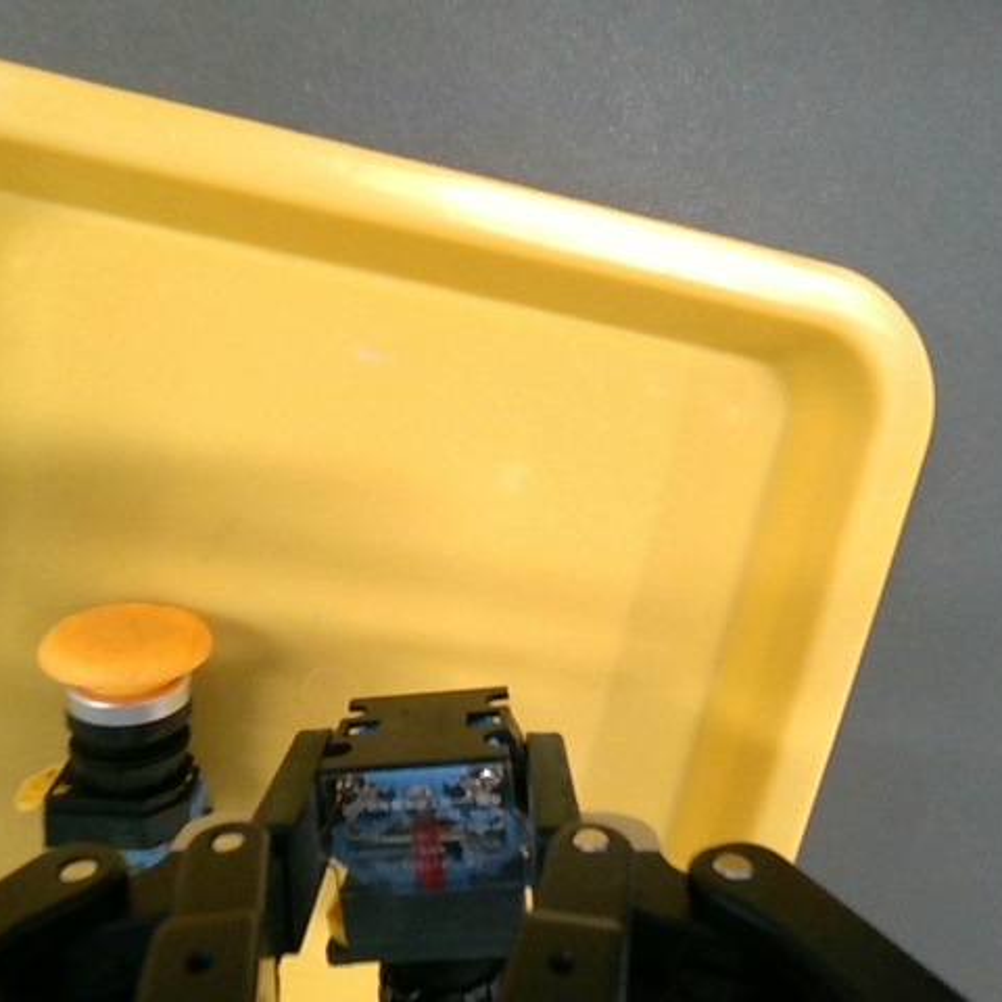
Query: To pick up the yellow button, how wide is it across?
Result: Around 38mm across.
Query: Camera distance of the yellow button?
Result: About 189mm from the camera.
